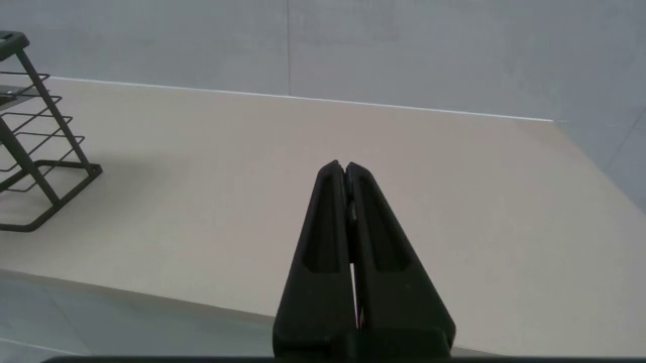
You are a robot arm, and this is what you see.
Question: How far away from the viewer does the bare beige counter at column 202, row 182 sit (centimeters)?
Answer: 47.7 centimeters.

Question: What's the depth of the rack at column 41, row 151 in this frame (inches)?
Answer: 20.6 inches.

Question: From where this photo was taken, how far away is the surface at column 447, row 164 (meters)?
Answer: 0.533 meters.

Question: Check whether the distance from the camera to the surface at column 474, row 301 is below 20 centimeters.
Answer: No.

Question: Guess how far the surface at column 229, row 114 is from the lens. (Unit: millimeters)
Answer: 631 millimeters.

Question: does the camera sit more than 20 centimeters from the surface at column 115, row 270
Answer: Yes.

